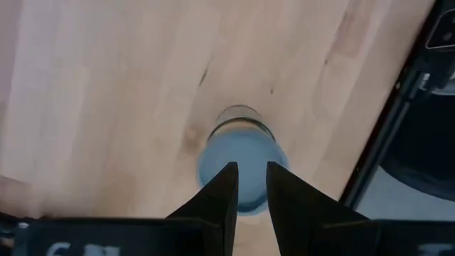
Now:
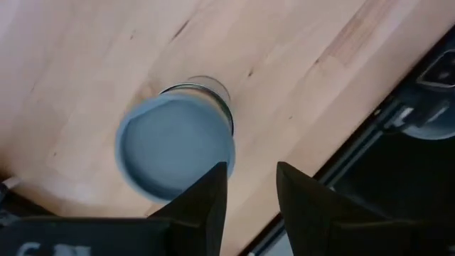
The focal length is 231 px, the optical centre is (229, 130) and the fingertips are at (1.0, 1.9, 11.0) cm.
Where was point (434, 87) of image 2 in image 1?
[444, 49]
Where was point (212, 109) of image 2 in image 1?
[257, 132]
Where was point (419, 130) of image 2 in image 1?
[444, 90]
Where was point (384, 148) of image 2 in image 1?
[418, 116]
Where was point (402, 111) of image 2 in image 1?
[421, 77]
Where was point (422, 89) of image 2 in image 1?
[433, 53]
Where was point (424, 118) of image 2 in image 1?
[443, 79]
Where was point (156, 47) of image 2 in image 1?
[188, 96]
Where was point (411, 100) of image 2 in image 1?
[426, 66]
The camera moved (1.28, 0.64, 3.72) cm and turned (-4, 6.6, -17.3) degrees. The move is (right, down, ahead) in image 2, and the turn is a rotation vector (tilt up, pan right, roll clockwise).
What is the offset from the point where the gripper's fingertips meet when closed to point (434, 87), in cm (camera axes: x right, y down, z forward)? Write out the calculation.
In image 1: (444, 49)
Lens distortion: small
With the camera's turn undone = (444, 49) rotated by (4, -6.6, 17.3) degrees = (417, 99)
Disparity in x = 417 - 434 = -17 px
Pixels from centre = 417 - 229 = 188 px
Depth = (focal length × move right - pixels from centre × move ahead) / disparity = (231 × 1.28 - 188 × 3.72) / (-17) = (295.68 - 699.36) / (-17) = -403.68 / (-17) = 23.7 cm
Right of the camera ≈ 21.4 cm
Down from the camera ≈ -4.5 cm
From the fingertips = (right, down, depth) - fingertips = (21.4, -4.5, 23.7) - (1.0, 1.9, 11.0) = (20.4, -6.4, 12.7) cm
Between the fingers? no
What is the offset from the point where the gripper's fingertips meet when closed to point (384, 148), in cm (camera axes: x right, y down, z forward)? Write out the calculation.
In image 1: (418, 116)
Lens distortion: small
With the camera's turn undone = (418, 116) rotated by (4, -6.6, 17.3) degrees = (376, 150)
Disparity in x = 376 - 384 = -8 px, too small to triangulate
Depth by eye ≈ 29.4 cm
Right of the camera ≈ 20.1 cm
Down from the camera ≈ 2.4 cm
From the fingertips = (right, down, depth) - fingertips = (20.1, 2.4, 29.4) - (1.0, 1.9, 11.0) = (19.1, 0.5, 18.4) cm
Between the fingers? no
